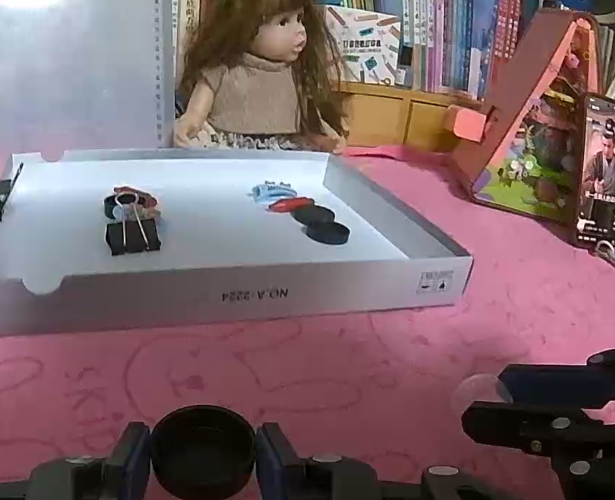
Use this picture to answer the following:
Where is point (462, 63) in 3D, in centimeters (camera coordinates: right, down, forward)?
(24.8, -28.9, 77.5)

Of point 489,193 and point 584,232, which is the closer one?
point 584,232

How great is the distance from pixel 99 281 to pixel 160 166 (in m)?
0.231

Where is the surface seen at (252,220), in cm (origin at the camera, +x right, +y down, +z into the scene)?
(-4.3, -2.3, 41.8)

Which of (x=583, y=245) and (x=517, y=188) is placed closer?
(x=583, y=245)

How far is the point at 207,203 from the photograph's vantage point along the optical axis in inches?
17.09

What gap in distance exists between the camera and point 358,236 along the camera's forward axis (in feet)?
1.404

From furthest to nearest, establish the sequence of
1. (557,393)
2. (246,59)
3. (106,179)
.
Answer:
(246,59) → (106,179) → (557,393)

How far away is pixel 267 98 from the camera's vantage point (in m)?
0.535

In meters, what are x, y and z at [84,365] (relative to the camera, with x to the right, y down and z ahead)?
(-0.104, 0.054, 0.231)

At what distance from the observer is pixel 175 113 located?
1.751ft

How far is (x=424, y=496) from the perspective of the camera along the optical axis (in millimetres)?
91

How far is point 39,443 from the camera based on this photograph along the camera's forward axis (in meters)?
0.183

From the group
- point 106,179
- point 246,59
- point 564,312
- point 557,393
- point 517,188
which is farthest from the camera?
point 517,188

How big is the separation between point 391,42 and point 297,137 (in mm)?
232

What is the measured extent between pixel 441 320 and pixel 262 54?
1.056 feet

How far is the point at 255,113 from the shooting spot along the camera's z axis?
1.765 ft

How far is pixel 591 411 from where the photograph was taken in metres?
0.270

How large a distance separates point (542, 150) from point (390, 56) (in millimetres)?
235

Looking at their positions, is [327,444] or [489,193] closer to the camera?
[327,444]

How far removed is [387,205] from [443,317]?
0.420 ft

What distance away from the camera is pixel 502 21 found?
0.773 metres

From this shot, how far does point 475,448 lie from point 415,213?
208 millimetres
